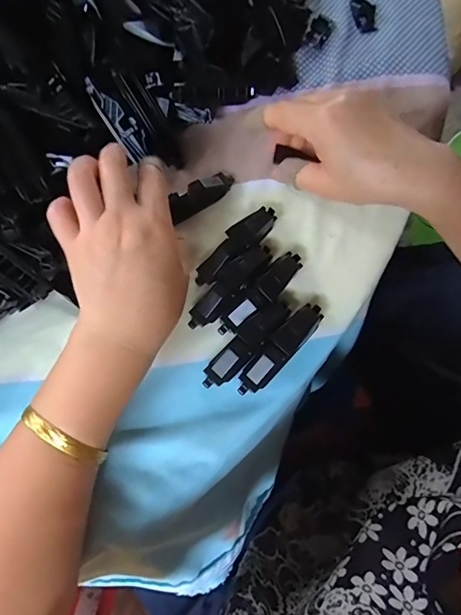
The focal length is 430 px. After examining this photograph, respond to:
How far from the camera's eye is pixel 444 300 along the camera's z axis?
15.32 inches

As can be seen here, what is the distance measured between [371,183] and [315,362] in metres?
0.127

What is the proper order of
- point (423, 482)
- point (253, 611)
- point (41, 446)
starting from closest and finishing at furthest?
point (41, 446) < point (253, 611) < point (423, 482)

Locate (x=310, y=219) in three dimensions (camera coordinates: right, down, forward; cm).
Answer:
(6.4, -7.1, 34.1)

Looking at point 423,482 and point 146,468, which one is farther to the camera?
point 423,482

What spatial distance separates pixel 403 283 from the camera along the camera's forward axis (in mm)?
407

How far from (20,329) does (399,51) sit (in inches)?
16.17

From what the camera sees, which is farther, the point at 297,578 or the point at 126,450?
the point at 297,578

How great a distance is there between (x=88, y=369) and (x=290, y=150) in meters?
0.230

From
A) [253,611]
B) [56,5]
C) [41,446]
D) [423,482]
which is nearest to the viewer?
[41,446]

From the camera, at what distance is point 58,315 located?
0.312m

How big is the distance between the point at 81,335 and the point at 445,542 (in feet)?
0.760

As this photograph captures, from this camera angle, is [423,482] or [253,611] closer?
[253,611]

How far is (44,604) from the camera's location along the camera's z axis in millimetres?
219

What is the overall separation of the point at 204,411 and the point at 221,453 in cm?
3.0

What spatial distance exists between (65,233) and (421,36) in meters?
0.380

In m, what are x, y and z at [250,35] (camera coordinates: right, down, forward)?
(0.017, -0.232, 0.364)

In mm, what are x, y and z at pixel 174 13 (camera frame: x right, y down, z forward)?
(-45, -236, 344)

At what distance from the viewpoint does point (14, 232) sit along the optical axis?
0.283 meters

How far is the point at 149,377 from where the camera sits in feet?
0.988

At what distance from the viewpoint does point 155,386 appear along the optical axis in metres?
0.299

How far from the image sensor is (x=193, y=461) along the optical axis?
0.282 meters

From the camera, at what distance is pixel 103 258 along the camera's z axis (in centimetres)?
25.3
